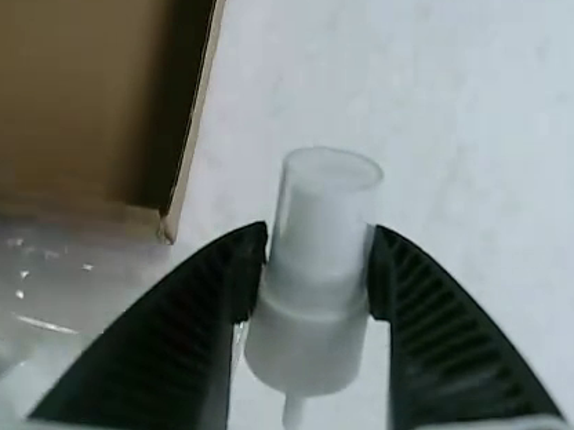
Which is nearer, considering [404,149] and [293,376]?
[293,376]

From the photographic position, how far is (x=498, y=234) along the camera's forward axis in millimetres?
265

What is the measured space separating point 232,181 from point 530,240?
131mm

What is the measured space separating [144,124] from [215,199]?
43 mm

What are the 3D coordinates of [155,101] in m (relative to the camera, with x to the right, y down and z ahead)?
(-0.055, -0.048, 0.265)

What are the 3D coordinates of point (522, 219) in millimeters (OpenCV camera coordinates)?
(103, 2, 267)

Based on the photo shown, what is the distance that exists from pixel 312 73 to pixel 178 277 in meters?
0.175

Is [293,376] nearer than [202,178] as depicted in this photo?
Yes

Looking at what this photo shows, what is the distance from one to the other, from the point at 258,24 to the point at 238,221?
0.090m

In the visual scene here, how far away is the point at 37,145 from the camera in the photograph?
0.257 metres

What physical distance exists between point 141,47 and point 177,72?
0.061ft

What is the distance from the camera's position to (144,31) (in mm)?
270

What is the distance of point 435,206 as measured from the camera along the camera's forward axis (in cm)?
26.5

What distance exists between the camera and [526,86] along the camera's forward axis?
0.280 meters

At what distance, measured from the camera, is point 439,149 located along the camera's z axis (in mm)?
271

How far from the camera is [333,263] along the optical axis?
0.129 m

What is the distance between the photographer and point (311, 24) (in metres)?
0.278

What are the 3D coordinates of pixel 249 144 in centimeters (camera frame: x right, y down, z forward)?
(-1.6, -3.0, 26.5)

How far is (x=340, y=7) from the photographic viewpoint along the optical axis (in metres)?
0.281

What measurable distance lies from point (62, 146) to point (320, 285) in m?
0.166

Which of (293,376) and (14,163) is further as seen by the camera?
(14,163)
